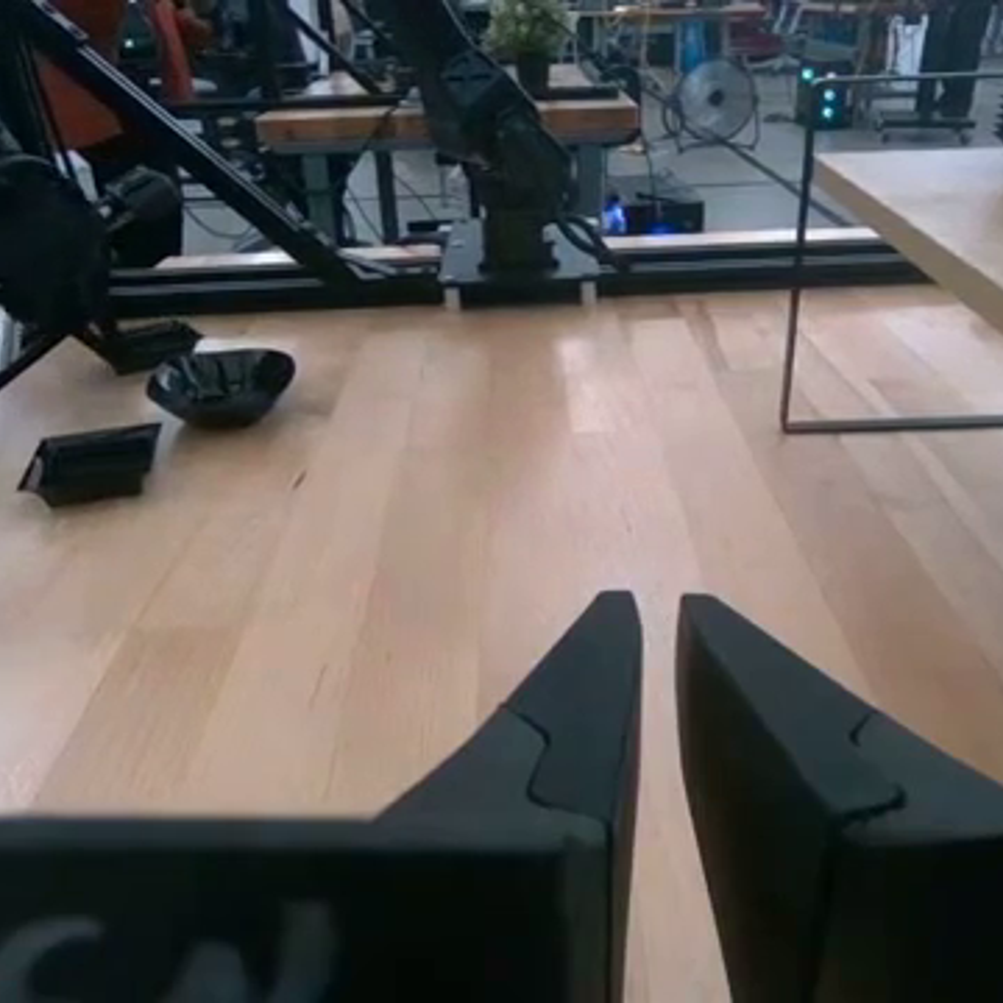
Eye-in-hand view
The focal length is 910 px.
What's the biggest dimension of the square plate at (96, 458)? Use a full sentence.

Measured end to end, the square plate at (96, 458) is approximately 6.8 centimetres.

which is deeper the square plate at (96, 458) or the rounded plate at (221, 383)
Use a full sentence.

Of the square plate at (96, 458) and the rounded plate at (221, 383), the one sitting further away is the rounded plate.

